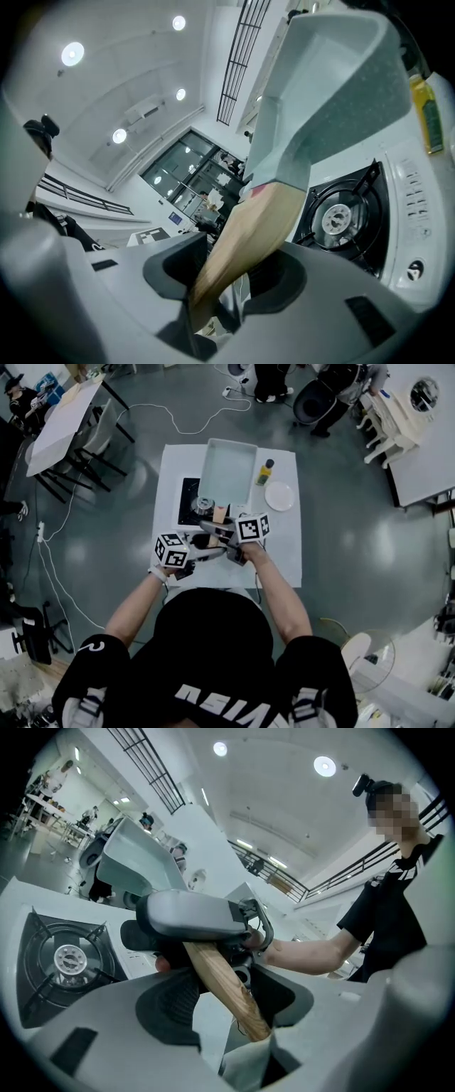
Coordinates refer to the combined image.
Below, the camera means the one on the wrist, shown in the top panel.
Next: depth of the spot at pixel (140, 191) minus depth of the spot at pixel (307, 212).
A) 7.14 metres
B) 3.48 metres
B) 3.48 metres
Next: depth of the spot at pixel (186, 114) minus depth of the spot at pixel (166, 103).
A) 0.59 metres
B) 1.16 metres
C) 2.28 metres
D) 0.30 metres
B) 1.16 metres
Next: depth of the spot at pixel (212, 157) minus depth of the spot at pixel (182, 213).
A) 1.56 metres
B) 3.38 metres
A) 1.56 metres
Range to the spot at pixel (141, 139)?
A) 4.13 metres
B) 0.53 metres
C) 1.05 metres
D) 2.09 metres
A) 4.13 metres
